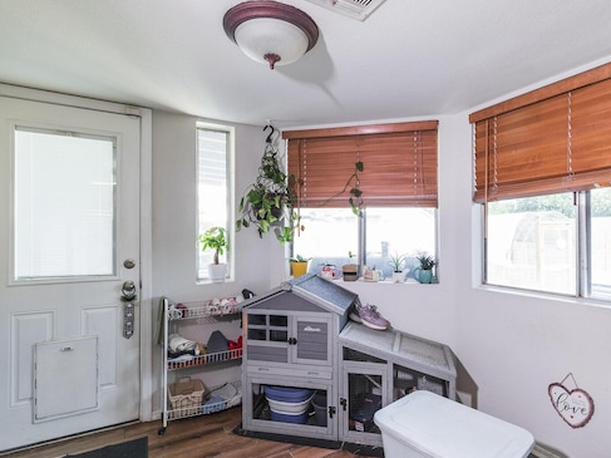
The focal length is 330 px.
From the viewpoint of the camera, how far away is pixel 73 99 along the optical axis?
231 centimetres

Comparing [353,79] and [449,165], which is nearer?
[353,79]

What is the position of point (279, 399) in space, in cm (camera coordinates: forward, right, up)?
(215, -16, -111)

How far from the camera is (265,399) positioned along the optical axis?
93.1 inches

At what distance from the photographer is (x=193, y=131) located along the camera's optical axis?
260 cm

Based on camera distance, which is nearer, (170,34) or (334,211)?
(170,34)

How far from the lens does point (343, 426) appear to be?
2.01m

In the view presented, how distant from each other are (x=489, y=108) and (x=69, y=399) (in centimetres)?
329

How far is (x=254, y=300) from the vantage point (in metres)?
2.20

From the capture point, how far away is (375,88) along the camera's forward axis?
1.99 m

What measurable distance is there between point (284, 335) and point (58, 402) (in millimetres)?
1471

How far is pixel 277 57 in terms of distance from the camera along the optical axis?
148 centimetres

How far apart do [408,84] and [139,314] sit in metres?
2.33

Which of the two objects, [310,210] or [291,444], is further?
[310,210]

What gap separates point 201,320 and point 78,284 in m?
0.81

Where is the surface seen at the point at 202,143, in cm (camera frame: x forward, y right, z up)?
(270, -79, 66)

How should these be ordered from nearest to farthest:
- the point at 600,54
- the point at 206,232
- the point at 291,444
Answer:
the point at 600,54 < the point at 291,444 < the point at 206,232

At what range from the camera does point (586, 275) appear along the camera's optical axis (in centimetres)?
170

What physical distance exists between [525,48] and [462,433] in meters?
1.80

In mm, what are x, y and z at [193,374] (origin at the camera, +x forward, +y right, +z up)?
(2558, -822, -1097)

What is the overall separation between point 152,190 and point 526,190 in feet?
8.12

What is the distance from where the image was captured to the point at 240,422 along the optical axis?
234cm

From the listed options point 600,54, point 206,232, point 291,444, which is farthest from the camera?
point 206,232
